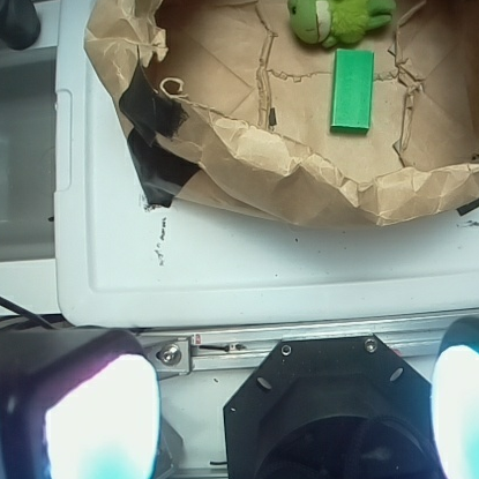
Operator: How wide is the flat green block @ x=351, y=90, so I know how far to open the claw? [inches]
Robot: About 1.2 inches
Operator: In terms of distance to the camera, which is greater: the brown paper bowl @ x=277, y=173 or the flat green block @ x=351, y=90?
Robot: The flat green block
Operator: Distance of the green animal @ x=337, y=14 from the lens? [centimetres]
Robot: About 26.9 centimetres
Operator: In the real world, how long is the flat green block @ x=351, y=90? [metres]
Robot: About 0.063 metres
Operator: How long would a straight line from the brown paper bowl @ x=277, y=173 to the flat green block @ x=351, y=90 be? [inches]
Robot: About 5.2 inches
